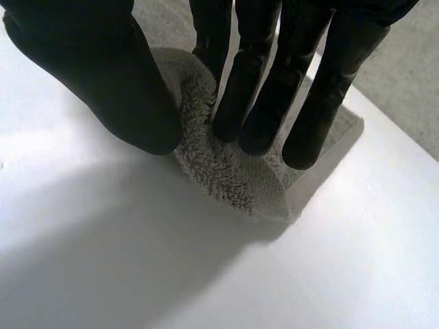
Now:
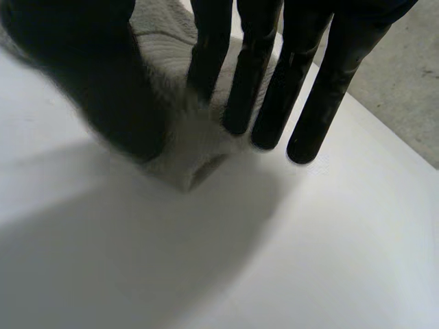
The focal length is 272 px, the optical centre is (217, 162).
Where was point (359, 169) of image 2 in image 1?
[404, 201]
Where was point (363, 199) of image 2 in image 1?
[409, 231]
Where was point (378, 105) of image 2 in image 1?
[421, 133]
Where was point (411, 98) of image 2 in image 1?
out of view
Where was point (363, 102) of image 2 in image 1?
[405, 129]
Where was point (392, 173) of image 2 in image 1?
[435, 203]
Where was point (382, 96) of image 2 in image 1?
[425, 125]
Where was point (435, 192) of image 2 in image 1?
out of view
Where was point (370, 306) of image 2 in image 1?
out of view
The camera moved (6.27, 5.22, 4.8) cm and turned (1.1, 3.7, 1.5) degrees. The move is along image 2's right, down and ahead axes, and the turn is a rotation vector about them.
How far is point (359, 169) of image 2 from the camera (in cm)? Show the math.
Same point in image 1: (404, 201)
Lens distortion: small
Without the rotation = (404, 201) rotated by (-1.1, -3.7, -1.5) degrees = (381, 200)
Disparity in y = 200 - 169 = 31 px
Pixels from centre = 200 - 162 = 38 px
Depth = (focal length * move down - pixels from centre * move ahead) / disparity = (272 * 5.22 - 38 * 4.8) / 31 = (1419.84 - 182.4) / 31 = 1237.44 / 31 = 39.9 cm
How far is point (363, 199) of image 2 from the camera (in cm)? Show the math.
Same point in image 1: (409, 231)
Lens distortion: small
Without the rotation = (409, 231) rotated by (-1.1, -3.7, -1.5) degrees = (386, 229)
Disparity in y = 229 - 199 = 30 px
Pixels from centre = 229 - 162 = 67 px
Depth = (focal length * move down - pixels from centre * move ahead) / disparity = (272 * 5.22 - 67 * 4.8) / 30 = (1419.84 - 321.6) / 30 = 1098.24 / 30 = 36.6 cm
